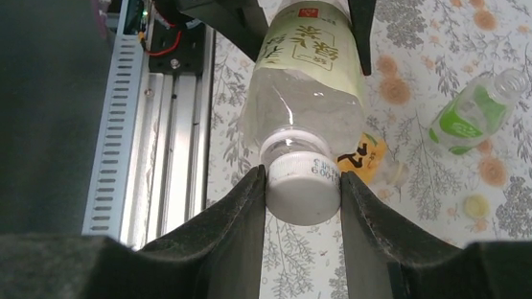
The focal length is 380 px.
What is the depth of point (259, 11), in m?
0.26
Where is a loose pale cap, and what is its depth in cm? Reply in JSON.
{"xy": [473, 207], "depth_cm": 49.0}
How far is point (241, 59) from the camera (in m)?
0.53
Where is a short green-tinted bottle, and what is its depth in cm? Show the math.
Position in the image: (470, 114)
Opposite edges: (462, 91), (498, 127)
Apparent size = √((498 − 462)² + (127 − 91)²) = 51 px
Actual size ≈ 5.7 cm
Distance from the camera = focal length × actual size ÷ apparent size = 380 × 5.7 ÷ 51 = 42.5 cm
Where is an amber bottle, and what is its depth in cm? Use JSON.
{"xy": [367, 156], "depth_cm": 43.2}
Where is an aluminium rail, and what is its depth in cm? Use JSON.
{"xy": [144, 150], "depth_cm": 46.1}
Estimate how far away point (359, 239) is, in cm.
9.4
